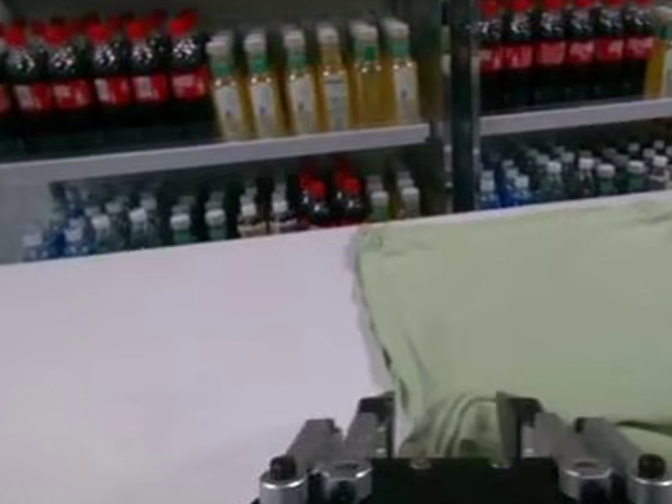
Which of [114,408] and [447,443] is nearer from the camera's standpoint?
[447,443]

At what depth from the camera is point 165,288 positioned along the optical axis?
1.480ft

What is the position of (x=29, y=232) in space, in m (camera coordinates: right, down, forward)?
(-0.651, -0.040, 1.301)

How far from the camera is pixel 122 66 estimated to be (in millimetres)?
1147

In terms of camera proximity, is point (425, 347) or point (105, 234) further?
point (105, 234)

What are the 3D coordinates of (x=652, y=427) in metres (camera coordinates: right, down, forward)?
(0.160, 0.089, 0.260)

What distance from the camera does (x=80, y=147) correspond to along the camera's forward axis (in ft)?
3.928

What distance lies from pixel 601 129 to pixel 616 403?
4.547ft

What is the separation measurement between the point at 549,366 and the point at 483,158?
47.46 inches

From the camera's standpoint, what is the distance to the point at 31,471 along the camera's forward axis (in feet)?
0.954

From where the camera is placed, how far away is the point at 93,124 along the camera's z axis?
3.882ft

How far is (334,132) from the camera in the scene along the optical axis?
46.78 inches

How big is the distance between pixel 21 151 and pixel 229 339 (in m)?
1.022

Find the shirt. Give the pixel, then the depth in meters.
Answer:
[667, 293], 0.365 meters

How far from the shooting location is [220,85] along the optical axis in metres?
1.162

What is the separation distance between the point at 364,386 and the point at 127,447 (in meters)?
0.125

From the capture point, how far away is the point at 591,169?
1.271 m

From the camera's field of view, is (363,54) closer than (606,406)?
No
